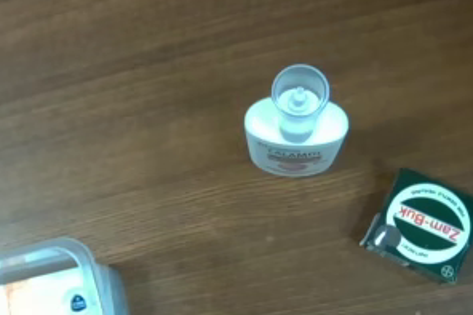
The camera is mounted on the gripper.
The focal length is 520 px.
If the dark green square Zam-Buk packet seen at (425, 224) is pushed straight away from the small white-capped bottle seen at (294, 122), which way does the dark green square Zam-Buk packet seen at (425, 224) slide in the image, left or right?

right

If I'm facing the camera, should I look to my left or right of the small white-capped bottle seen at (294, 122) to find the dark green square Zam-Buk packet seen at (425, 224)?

left

